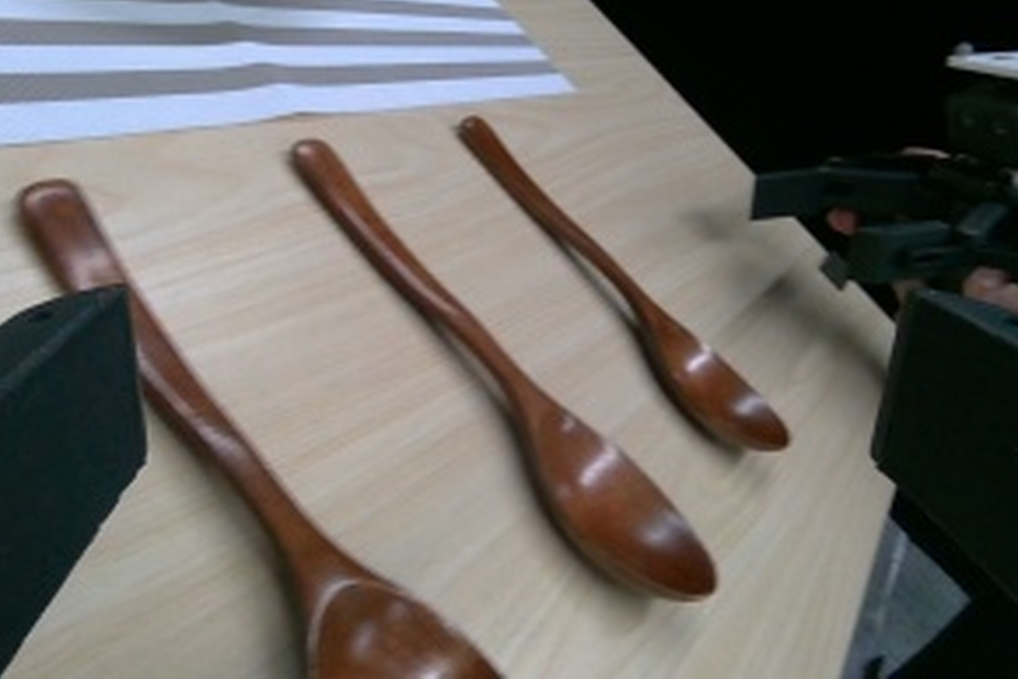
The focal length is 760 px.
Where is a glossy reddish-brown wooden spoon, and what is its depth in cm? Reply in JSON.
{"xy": [617, 519], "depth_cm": 21.7}
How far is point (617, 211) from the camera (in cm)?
37.4
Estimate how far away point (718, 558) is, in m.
0.248
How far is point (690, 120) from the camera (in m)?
0.534
